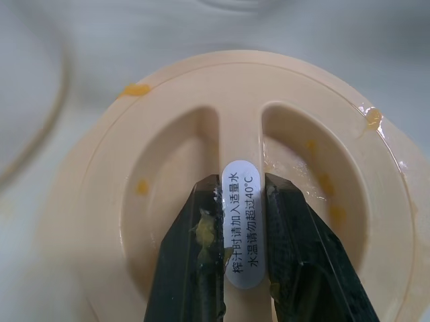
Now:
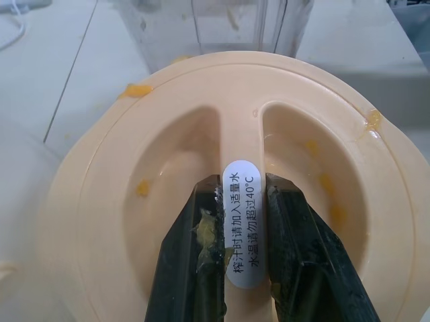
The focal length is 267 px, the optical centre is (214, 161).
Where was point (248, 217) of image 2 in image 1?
moved
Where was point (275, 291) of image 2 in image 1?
on the gripper
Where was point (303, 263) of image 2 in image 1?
on the gripper
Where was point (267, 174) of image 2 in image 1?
moved
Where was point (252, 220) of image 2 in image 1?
moved
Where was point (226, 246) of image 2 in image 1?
moved
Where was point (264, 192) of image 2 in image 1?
moved
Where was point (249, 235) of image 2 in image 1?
moved
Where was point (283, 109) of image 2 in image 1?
moved
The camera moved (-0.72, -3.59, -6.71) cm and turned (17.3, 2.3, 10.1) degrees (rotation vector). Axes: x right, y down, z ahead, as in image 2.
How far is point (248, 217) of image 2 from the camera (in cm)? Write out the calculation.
Match in image 1: it moved, so can't triangulate
Depth ≈ 8.4 cm
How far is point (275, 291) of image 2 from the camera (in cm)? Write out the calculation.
Match in image 1: it moves with the camera, so can't triangulate
Depth ≈ 7.4 cm
